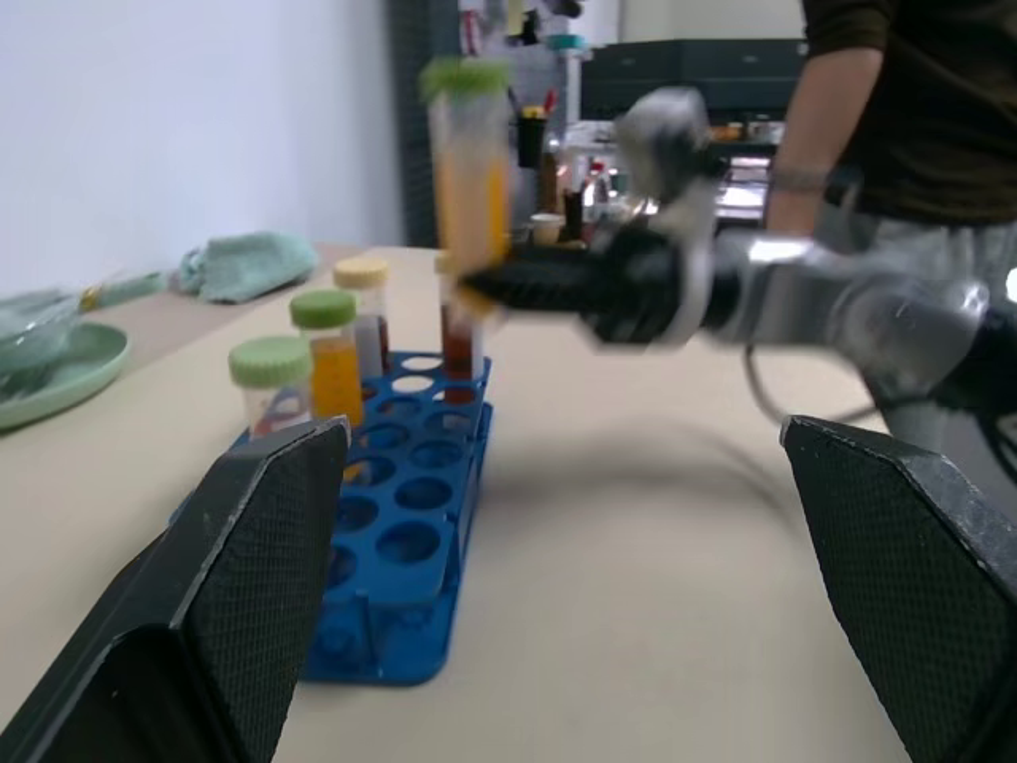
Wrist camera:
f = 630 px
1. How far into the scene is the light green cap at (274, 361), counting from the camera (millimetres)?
The light green cap at (274, 361) sits 260mm from the camera.
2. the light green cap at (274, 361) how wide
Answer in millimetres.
The light green cap at (274, 361) has a width of 33mm.
